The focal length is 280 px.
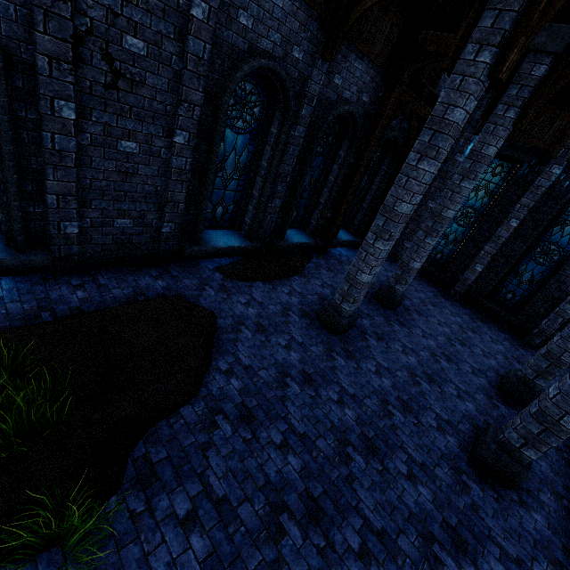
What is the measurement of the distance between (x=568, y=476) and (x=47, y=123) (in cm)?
1116

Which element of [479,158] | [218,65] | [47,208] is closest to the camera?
[47,208]

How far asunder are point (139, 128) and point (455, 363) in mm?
9163

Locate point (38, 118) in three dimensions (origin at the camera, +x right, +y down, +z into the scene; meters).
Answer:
(-3.61, -2.45, 4.18)

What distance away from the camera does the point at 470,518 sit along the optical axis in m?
4.24

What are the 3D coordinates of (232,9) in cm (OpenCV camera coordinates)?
(-92, -479, 495)

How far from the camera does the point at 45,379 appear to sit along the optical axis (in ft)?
12.0

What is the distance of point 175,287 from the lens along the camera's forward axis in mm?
6414

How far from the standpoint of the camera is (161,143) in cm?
546

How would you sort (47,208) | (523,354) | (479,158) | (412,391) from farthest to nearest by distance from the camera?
(523,354)
(479,158)
(412,391)
(47,208)

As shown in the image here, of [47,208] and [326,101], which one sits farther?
[326,101]

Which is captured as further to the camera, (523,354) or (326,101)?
(523,354)

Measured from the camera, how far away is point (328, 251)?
11.7m

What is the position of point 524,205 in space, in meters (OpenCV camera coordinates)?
(8.52, -2.84, 10.15)

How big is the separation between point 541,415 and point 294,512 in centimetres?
411

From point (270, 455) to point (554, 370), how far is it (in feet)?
22.9

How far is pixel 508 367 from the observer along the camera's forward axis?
8625 mm

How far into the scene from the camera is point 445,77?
10383 mm

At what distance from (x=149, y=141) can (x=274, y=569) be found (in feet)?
21.6

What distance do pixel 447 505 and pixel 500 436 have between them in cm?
162

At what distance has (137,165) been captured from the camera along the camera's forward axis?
5.40 meters

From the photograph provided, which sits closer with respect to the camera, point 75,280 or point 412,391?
point 75,280

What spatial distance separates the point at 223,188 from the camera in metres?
7.39
